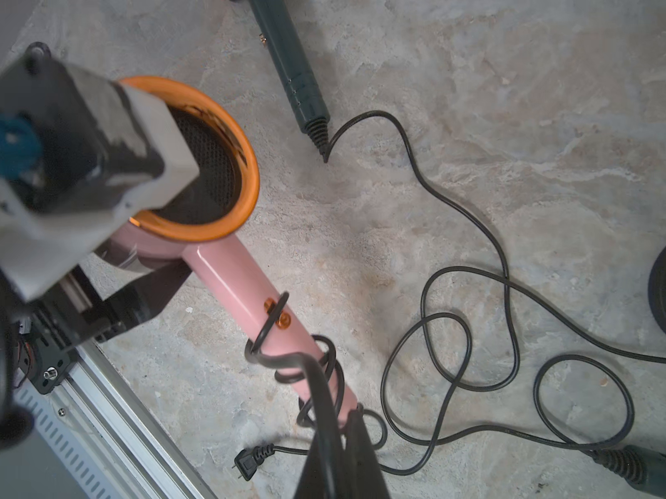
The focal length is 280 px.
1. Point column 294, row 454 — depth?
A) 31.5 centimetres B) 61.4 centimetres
A
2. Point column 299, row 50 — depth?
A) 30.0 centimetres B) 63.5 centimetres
A
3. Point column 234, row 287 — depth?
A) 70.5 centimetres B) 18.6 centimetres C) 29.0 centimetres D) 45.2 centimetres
B
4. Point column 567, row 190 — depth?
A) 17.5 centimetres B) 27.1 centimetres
B
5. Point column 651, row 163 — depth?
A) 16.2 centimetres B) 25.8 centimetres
B
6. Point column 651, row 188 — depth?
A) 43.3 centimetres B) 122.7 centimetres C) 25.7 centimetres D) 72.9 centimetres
C
